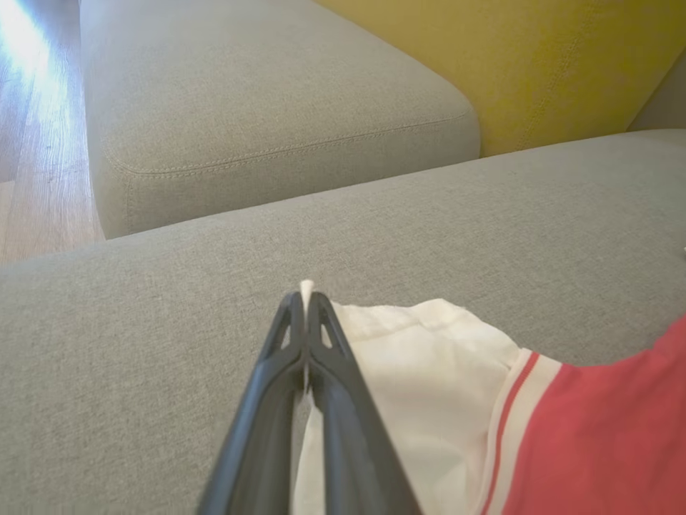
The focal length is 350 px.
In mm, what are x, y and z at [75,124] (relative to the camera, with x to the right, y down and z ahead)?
(-845, -424, 1018)

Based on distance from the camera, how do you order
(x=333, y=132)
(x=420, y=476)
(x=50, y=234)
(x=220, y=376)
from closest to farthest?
(x=420, y=476)
(x=220, y=376)
(x=333, y=132)
(x=50, y=234)

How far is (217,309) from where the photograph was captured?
203 millimetres

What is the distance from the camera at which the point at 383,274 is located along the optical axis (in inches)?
9.28

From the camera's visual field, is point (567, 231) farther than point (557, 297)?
Yes

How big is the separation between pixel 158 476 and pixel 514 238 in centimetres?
27.0

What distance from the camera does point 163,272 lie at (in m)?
0.224

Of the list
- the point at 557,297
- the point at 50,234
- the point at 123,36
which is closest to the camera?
the point at 557,297

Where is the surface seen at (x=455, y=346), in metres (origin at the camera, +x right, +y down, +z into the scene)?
(0.054, 0.043, 0.173)

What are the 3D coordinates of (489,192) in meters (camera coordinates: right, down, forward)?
(0.128, -0.057, 0.326)

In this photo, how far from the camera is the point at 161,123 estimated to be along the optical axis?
1.290 feet

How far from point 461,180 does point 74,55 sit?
184.1cm

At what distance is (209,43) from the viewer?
53.9 centimetres

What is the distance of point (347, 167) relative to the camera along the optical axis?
18.09 inches

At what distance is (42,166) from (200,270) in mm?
998

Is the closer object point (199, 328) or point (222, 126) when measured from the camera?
point (199, 328)

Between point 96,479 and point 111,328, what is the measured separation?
0.270 ft

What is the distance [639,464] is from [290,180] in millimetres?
380

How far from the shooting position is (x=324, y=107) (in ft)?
1.503

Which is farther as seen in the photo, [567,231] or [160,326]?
[567,231]

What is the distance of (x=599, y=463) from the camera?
0.506ft

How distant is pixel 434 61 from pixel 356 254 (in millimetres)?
567

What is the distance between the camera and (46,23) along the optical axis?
1.668 m
